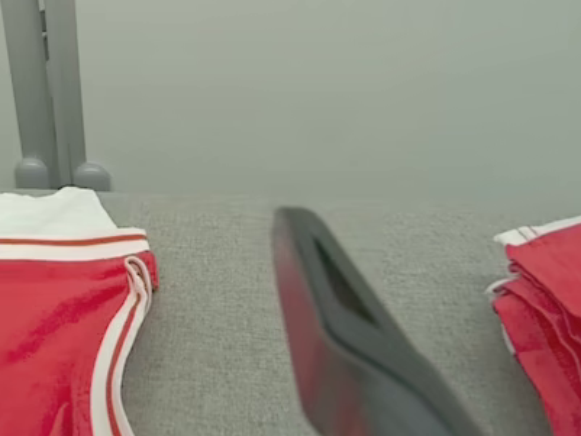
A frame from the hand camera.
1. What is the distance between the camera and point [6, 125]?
Point [6, 125] sits about 73 centimeters away.
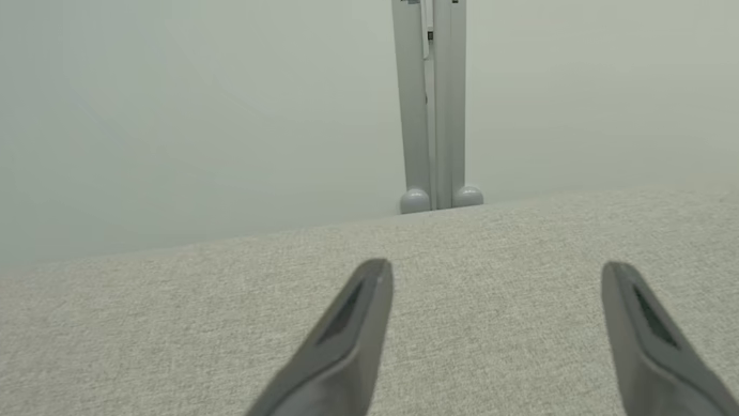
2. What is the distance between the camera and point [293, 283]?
Point [293, 283] sits about 30 centimeters away.
